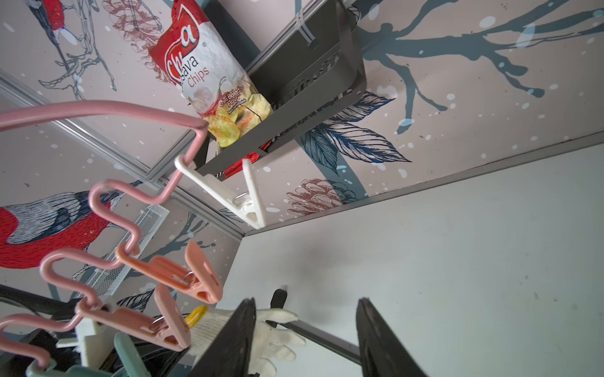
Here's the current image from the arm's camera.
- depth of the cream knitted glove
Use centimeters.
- Looking through the camera, the cream knitted glove is about 27.3 cm away.
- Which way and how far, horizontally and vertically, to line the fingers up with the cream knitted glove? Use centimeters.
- In the wrist camera view, aligning the jaws with the cream knitted glove takes a move of 12.7 cm to the left and 18.0 cm down.
